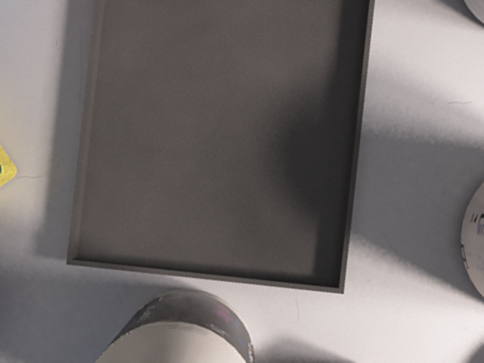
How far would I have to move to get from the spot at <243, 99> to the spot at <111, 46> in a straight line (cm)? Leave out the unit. 6.3
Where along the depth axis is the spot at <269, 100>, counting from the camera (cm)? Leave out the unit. 42.7
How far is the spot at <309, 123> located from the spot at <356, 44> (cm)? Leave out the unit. 4.1
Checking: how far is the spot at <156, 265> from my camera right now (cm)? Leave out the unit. 42.6
